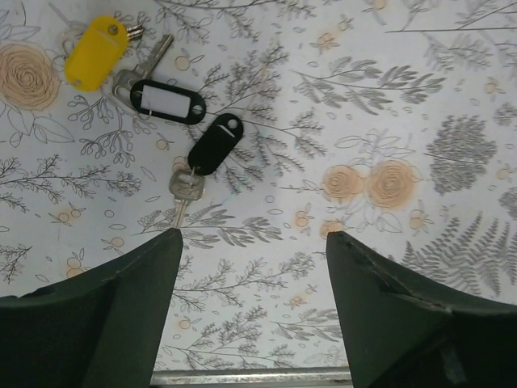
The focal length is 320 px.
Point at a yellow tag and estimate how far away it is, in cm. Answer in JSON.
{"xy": [102, 44], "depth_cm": 18.7}
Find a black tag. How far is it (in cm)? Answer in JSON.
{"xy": [223, 133], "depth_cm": 21.4}
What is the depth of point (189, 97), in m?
0.204
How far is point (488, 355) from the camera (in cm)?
5.1
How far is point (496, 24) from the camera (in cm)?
21.7
